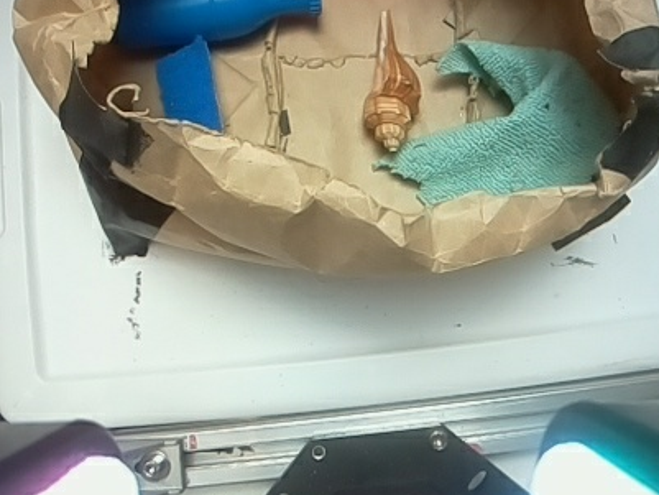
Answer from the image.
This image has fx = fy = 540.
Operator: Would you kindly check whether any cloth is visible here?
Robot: Yes, a teal one.
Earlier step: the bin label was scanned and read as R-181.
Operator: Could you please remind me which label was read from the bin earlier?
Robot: The bin label was read as R-181.
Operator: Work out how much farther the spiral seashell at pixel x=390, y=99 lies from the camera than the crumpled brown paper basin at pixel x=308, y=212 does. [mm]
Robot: approx. 99mm
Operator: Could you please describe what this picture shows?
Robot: A crumpled brown paper container on a white surface holds a spiral seashell, a teal cloth, a blue bottle-like object and a flat blue piece, with parts of the gripper visible at the bottom edge.
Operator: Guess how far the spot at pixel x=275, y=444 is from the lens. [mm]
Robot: approx. 289mm
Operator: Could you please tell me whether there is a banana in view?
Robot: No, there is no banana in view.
